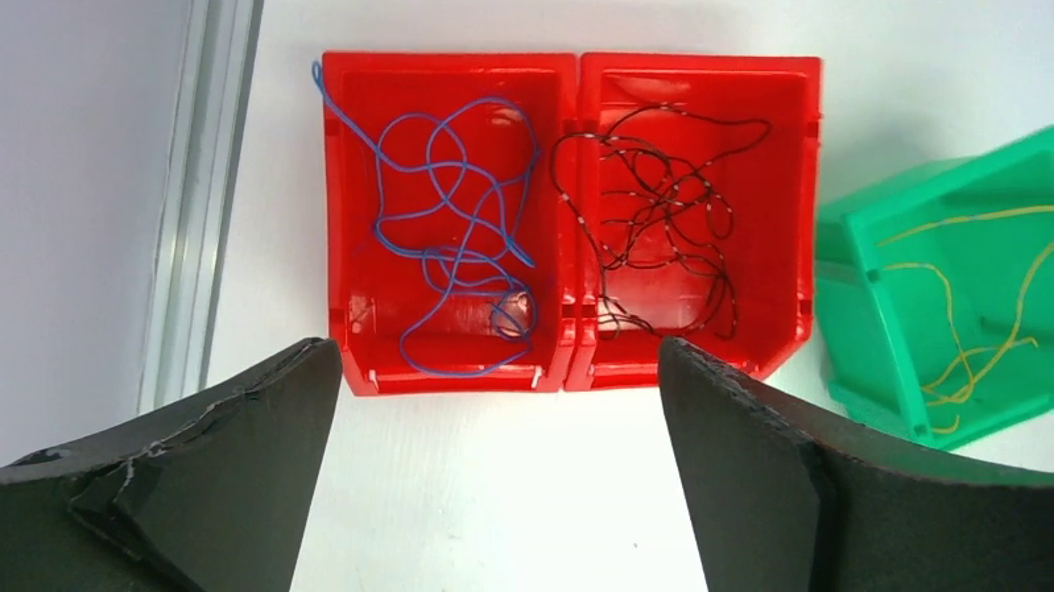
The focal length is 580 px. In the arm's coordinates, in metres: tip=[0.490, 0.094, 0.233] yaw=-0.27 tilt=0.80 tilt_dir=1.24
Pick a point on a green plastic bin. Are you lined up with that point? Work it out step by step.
Green plastic bin: pixel (950, 223)
Spot straight below the gripper: (480, 287)
Error right in the picture ≈ 0.298 m
Error up in the picture ≈ 0.042 m
Picture right, in the arm's axes = (cos(yaw), sin(yaw)) = (cos(-0.27), sin(-0.27)) = (0.964, -0.267)
Picture up, in the arm's axes = (-sin(yaw), cos(yaw)) = (0.267, 0.964)
Move = error right × picture right + error up × picture up = 0.298 × (0.964, -0.267) + 0.042 × (0.267, 0.964) = (0.298, -0.039) m
Goal = tip + move = (0.490, 0.094) + (0.298, -0.039) = (0.788, 0.055) m
Length of the move = √(0.298² + (-0.039)²) = 0.301 m
Lined up (within 0.02 m)? 0.301 ≥ 0.02, so no
